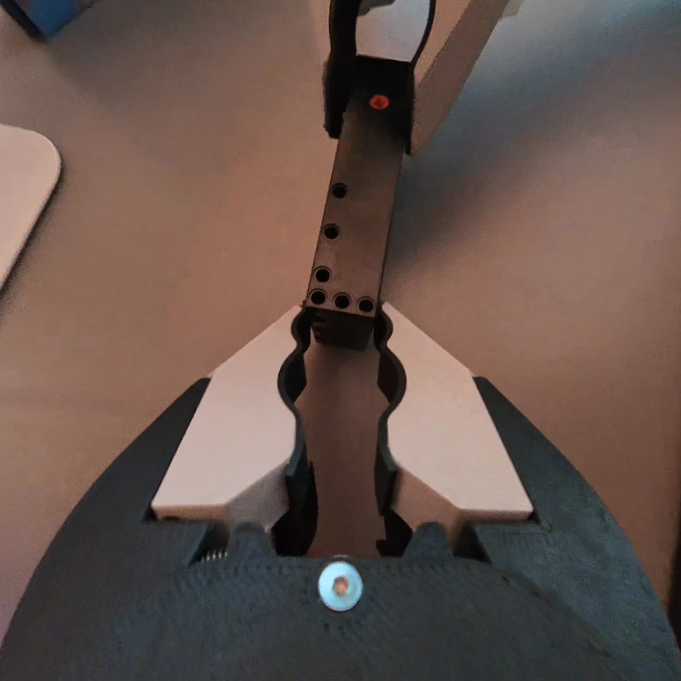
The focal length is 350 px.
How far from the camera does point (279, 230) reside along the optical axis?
189 millimetres

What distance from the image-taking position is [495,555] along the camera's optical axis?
0.182 feet

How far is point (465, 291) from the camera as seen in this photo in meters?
0.172

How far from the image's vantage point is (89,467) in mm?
169

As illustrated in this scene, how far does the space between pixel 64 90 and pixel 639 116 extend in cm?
33.8

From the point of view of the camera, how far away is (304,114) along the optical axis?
20.4 centimetres

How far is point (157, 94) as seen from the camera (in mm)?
218

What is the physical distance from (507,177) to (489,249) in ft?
0.138

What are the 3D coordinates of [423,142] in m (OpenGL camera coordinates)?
(0.031, 0.073, -0.130)

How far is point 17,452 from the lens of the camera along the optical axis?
0.174 m

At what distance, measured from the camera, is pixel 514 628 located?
0.146 ft

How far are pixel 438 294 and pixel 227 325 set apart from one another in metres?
0.108

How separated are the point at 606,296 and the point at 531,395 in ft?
0.199

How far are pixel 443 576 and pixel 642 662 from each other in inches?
1.02

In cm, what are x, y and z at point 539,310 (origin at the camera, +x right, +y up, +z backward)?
(9.6, 1.4, -16.6)

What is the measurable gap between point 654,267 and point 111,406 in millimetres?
273

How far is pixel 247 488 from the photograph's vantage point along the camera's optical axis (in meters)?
0.066

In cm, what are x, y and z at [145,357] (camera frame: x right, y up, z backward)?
(-9.9, -0.9, -17.9)
